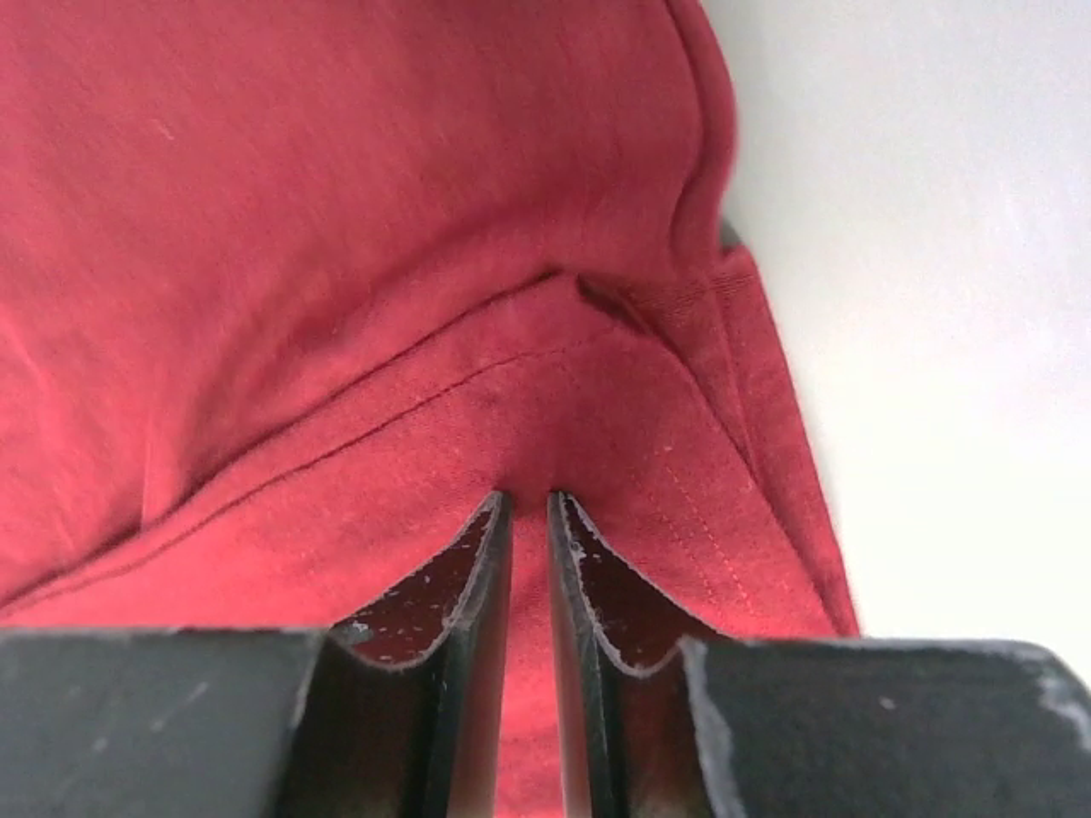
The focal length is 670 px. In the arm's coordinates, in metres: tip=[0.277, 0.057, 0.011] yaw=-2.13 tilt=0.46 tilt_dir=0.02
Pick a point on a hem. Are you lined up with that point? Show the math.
Hem: at (750, 392)
Going straight down, the gripper lands at: (532, 497)
Error right in the picture ≈ 0.044 m
Error up in the picture ≈ 0.032 m
Picture right, in the arm's axes = (cos(yaw), sin(yaw)) = (cos(-2.13), sin(-2.13)) = (-0.531, -0.848)
Picture up, in the arm's axes = (-sin(yaw), cos(yaw)) = (0.848, -0.531)
Move = error right × picture right + error up × picture up = 0.044 × (-0.531, -0.848) + 0.032 × (0.848, -0.531) = (0.004, -0.054) m
Goal = tip + move = (0.277, 0.057) + (0.004, -0.054) = (0.281, 0.003) m
Distance to move = √(0.004² + (-0.054)²) = 0.054 m
Lined up (within 0.02 m)? 0.054 ≥ 0.02, so no
